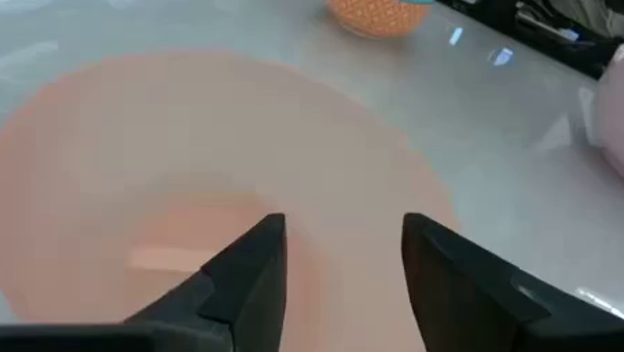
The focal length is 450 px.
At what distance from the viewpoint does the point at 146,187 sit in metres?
0.24

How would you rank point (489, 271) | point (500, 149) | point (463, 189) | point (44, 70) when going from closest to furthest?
point (489, 271)
point (44, 70)
point (463, 189)
point (500, 149)

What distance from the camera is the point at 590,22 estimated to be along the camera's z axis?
63.2 centimetres

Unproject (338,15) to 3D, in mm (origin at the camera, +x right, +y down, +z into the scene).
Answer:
(28, -172, 471)

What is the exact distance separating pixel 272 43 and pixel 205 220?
9.59 inches

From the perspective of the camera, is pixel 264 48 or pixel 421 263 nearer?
pixel 421 263

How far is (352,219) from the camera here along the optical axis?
0.923 feet

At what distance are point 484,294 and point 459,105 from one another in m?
0.42

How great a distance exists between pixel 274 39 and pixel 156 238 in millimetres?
274

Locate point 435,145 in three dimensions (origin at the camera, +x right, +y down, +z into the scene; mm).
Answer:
(105, -27, 383)

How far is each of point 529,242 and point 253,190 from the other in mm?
204

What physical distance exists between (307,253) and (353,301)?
36mm

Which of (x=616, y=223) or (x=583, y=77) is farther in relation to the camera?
(x=583, y=77)

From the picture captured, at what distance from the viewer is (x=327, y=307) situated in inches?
9.03

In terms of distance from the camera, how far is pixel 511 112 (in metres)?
0.49

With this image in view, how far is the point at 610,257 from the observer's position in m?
0.34

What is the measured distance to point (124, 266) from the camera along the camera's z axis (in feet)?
0.68

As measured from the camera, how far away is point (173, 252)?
0.22m

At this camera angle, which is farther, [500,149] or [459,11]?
[459,11]

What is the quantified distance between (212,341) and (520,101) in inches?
21.30

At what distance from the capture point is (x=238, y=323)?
62 millimetres

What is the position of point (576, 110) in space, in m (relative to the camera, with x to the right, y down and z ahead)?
(0.328, -0.081, 0.553)

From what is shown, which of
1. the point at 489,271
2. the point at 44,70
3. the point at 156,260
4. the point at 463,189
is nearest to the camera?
the point at 489,271
